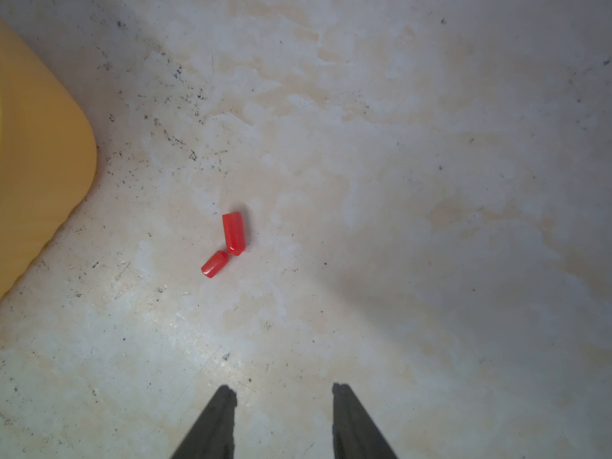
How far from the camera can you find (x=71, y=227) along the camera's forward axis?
163mm

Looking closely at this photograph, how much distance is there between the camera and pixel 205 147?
160 mm

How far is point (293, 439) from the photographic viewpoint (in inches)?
6.38

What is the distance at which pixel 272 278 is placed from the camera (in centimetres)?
16.1

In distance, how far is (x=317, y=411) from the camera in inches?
6.35

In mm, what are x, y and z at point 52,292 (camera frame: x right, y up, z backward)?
(-179, -41, -165)

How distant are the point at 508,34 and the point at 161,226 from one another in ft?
0.744

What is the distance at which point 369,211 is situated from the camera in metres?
0.159

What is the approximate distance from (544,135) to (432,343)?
125mm

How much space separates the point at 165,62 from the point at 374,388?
0.758ft

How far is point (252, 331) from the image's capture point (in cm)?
16.2

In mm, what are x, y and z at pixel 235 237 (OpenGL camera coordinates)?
(-43, -5, -152)

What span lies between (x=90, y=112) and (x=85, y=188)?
1.89 inches

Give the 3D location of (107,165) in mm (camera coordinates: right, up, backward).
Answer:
(-132, 39, -162)

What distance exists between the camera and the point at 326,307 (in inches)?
6.31

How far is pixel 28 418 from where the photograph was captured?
16.8cm

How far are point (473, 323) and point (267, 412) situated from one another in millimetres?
138

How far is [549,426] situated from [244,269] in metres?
0.200
